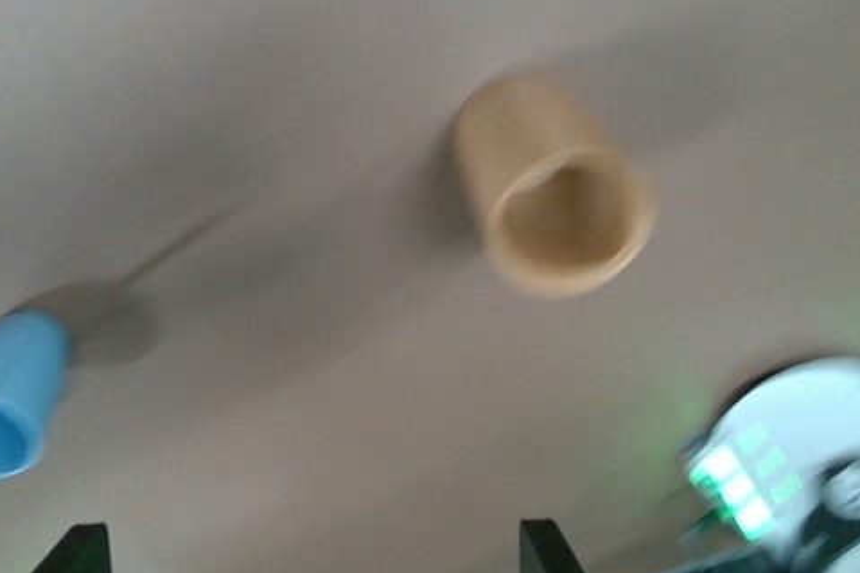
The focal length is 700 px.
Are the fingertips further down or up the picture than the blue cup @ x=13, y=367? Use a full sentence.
The fingertips are further down in the picture.
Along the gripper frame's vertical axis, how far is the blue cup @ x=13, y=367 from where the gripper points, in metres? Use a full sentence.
The up/down offset of the blue cup @ x=13, y=367 from the tool axis, in the end effector's frame, is 0.034 metres down.
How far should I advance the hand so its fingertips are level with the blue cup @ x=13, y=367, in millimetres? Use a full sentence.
Along the gripper's pointing direction, the blue cup @ x=13, y=367 lies ahead of the fingertips by 290 millimetres.
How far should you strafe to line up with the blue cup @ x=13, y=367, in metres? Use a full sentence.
The left-right offset of the blue cup @ x=13, y=367 with respect to the end effector is 0.216 metres to the left.
